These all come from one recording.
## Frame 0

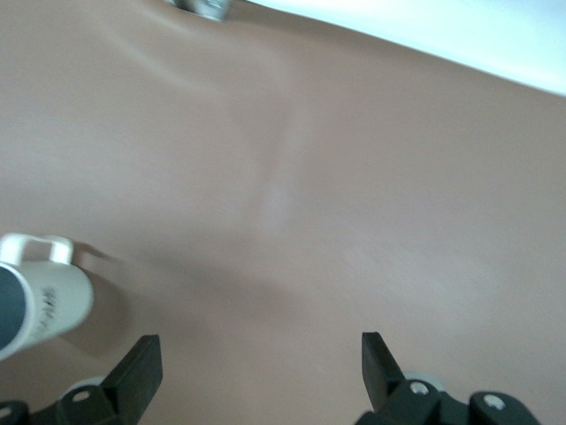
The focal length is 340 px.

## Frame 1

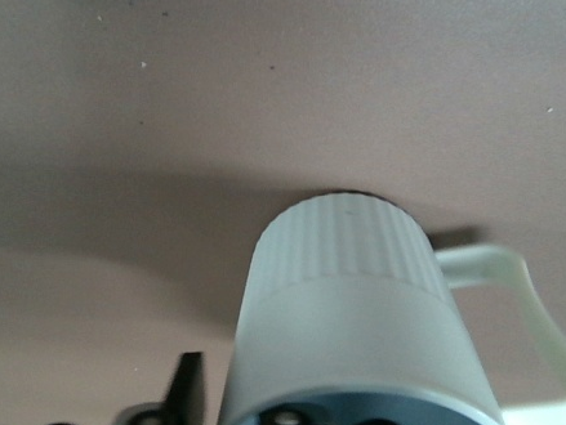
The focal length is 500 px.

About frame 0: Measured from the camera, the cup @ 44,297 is 0.302 m away.
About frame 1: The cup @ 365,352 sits 0.124 m from the camera.
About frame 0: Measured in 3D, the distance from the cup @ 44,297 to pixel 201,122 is 0.239 m.
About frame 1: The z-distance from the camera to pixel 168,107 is 0.182 m.
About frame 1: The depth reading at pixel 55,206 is 0.206 m.
